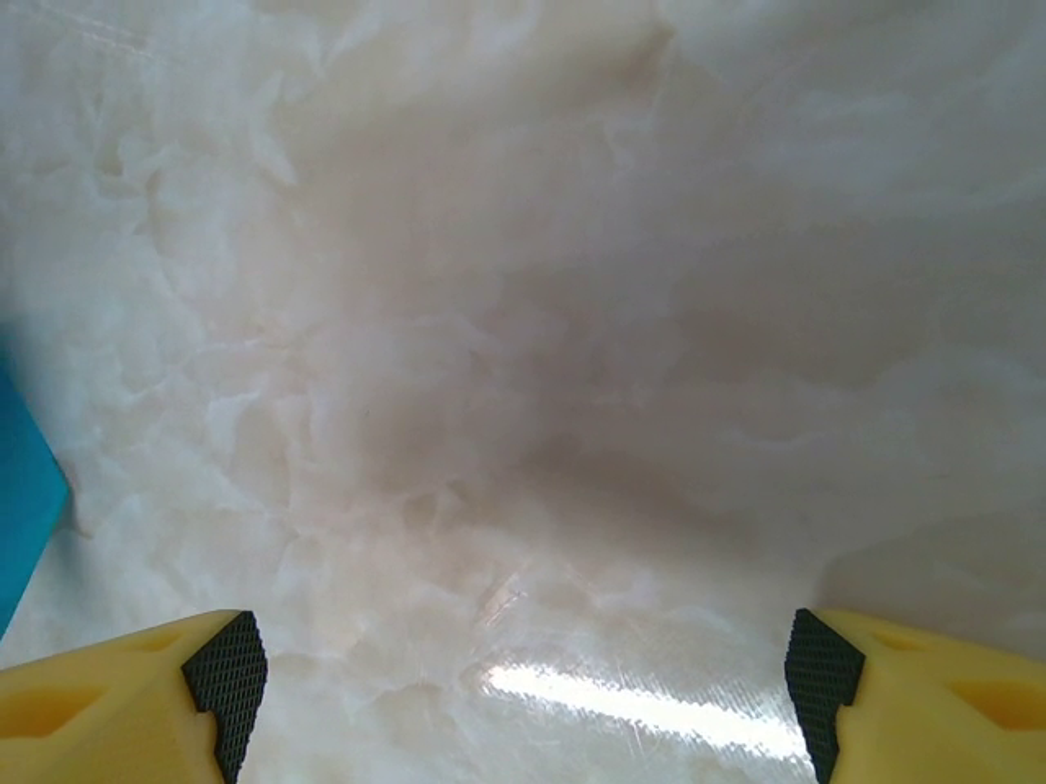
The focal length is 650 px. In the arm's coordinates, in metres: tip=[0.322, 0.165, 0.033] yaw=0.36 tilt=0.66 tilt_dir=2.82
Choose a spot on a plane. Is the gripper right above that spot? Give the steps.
Plane: at (25, 507)
Where the gripper would land: (595, 593)
Gap right in the picture ≈ -0.181 m
Gap up in the picture ≈ -0.002 m
Picture right, in the arm's axes = (cos(yaw), sin(yaw)) = (cos(0.36), sin(0.36)) = (0.936, 0.352)
Picture up, in the arm's axes = (-sin(yaw), cos(yaw)) = (-0.352, 0.936)
Move = gap right · picture right + gap up · picture up = -0.181 · (0.936, 0.352) + (-0.002) · (-0.352, 0.936) = (-0.169, -0.066) m
New position = tip + move = (0.322, 0.165) + (-0.169, -0.066) = (0.153, 0.099) m
Length of the move = √((-0.169)² + (-0.066)²) = 0.181 m
Lined up (within 0.02 m)? 0.181 ≥ 0.02, so no
